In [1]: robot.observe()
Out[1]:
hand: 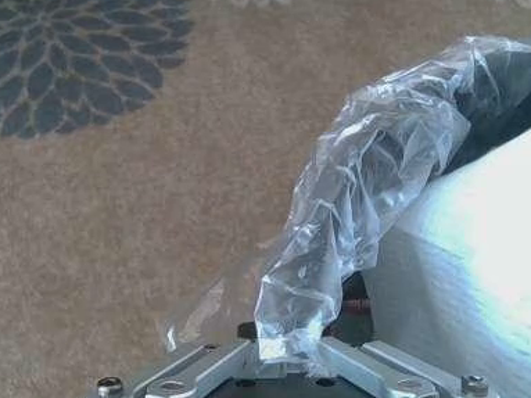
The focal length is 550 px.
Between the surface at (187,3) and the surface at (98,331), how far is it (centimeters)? 46.0 cm.
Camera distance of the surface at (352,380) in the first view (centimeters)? 14.9 cm.
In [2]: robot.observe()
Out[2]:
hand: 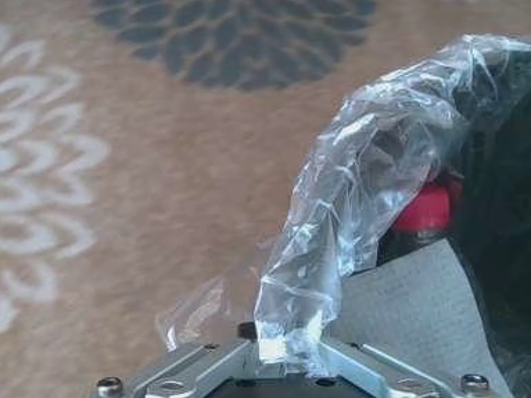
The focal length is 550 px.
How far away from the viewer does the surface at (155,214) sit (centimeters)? 52.4 cm.
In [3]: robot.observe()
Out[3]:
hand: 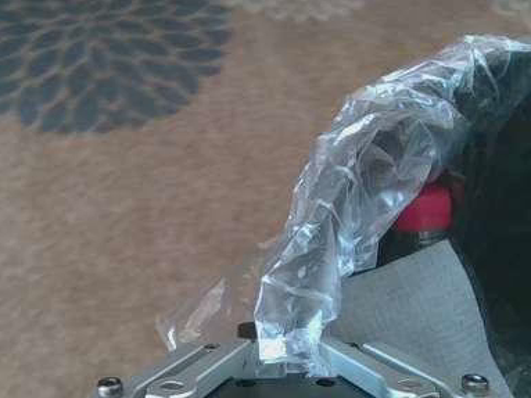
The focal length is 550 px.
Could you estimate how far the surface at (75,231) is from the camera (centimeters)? 54.4 cm.
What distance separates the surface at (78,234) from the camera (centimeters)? 54.1 cm.
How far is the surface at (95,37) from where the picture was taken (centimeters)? 68.5 cm.
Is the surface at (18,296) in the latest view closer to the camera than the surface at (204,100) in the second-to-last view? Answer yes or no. Yes.
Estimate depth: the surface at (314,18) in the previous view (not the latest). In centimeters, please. 68.3 cm.
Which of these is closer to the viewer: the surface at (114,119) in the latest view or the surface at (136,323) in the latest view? The surface at (136,323) in the latest view.
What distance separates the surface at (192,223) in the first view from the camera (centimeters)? 57.0 cm.
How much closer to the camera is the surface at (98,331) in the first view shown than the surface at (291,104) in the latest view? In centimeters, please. 18.3 cm.
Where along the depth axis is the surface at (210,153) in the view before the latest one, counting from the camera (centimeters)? 56.7 cm.
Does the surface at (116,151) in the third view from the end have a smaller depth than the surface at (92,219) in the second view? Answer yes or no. No.
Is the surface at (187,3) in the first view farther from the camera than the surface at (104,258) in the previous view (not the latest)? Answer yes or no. Yes.
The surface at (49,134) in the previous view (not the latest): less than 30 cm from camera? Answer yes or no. No.
